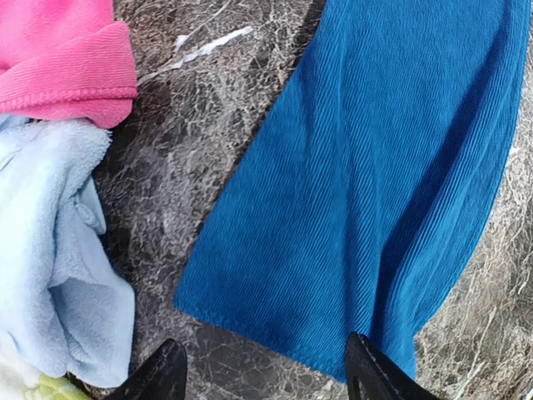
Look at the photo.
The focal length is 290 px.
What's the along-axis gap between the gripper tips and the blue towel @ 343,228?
About 0.044 m.
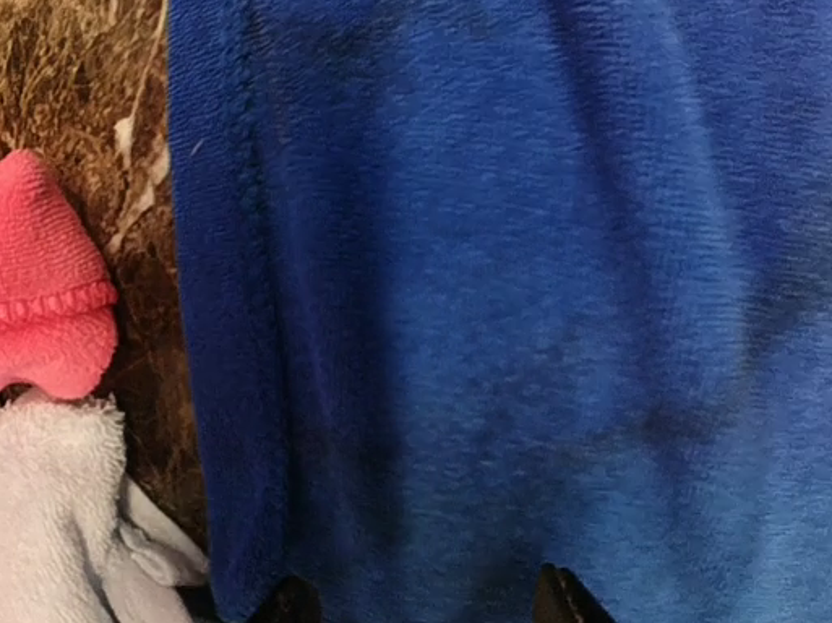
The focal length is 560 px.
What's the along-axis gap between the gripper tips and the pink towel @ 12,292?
About 0.018 m.
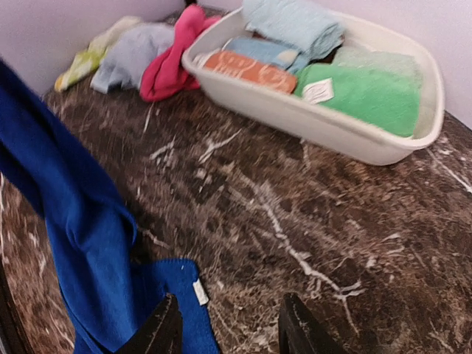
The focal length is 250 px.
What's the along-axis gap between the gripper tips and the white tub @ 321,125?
About 0.195 m.
